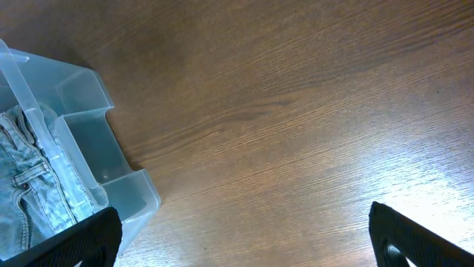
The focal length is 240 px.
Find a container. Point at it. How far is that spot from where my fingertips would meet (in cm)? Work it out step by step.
Where the fingertips would meet: pixel (234, 220), depth ≈ 9.5 cm
Container: pixel (43, 80), depth ≈ 31.0 cm
Forward = object depth − fingertip depth = 31.0 − 9.5 = 21.5 cm
Right of the fingertips ≈ -24.9 cm
Down from the fingertips ≈ -10.3 cm
Total distance = √(forward² + right² + down²) = √(21.5² + (-24.9)² + (-10.3)²) = 34.5 cm
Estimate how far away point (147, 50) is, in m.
0.339
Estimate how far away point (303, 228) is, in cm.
33.4
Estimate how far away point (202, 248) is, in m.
0.372
